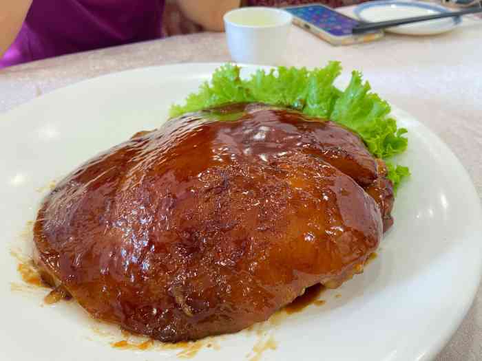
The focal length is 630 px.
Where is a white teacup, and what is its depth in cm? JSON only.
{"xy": [257, 34], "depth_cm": 66.1}
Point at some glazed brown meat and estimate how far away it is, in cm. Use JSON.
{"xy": [213, 219], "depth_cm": 43.0}
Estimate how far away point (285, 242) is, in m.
0.419
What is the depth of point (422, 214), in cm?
46.7
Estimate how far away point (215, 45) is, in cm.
75.9
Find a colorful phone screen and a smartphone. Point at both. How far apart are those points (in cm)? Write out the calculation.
Colorful phone screen: pixel (325, 19), depth ≈ 80.8 cm
Smartphone: pixel (330, 25), depth ≈ 78.9 cm
Offset in the image plane ≈ 1.2 cm
Depth offset = 80.8 − 78.9 = 1.9 cm
Total distance = √(offset in the image plane² + depth offset²) = √(1.2² + 1.9²) = 2.2 cm
